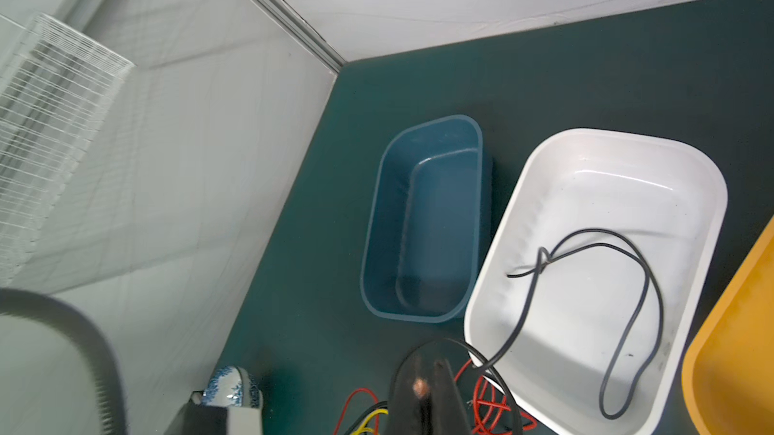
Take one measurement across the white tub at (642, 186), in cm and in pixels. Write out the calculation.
Real size: about 24.5 cm
Opposite edges: (543, 423), (638, 135)
Size in pixels = sqrt((638 - 543)^2 + (423 - 135)^2) = 303 px
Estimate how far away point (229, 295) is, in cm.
67.6
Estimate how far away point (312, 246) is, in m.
0.606
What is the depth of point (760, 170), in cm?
29.0
